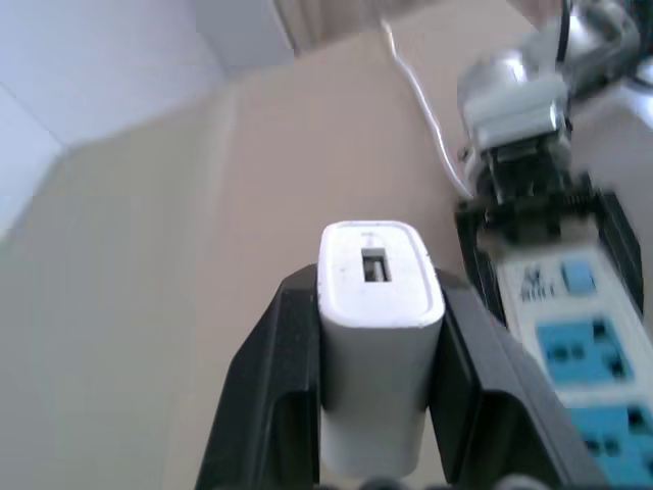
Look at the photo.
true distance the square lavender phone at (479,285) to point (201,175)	Square lavender phone not visible
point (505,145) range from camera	23 centimeters
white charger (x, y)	(375,305)
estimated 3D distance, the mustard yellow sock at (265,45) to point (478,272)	Not in view
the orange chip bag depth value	No orange chip bag in this image
